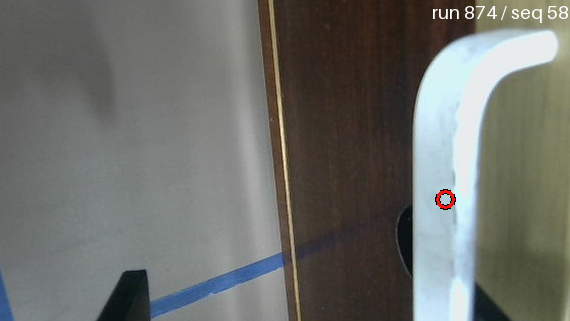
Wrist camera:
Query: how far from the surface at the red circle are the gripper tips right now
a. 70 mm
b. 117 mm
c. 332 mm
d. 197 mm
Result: a. 70 mm
